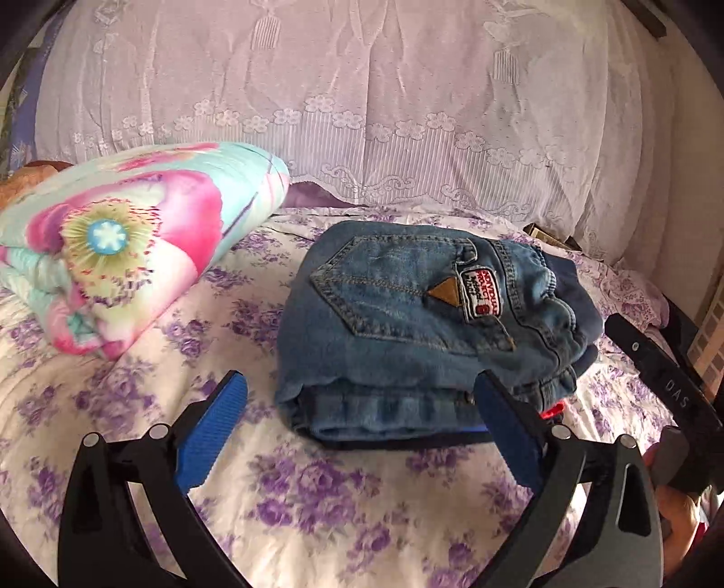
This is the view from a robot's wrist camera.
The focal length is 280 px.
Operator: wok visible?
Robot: no
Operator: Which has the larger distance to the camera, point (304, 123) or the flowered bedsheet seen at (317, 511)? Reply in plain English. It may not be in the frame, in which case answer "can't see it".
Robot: When point (304, 123) and the flowered bedsheet seen at (317, 511) are compared by camera distance, the farther is point (304, 123).
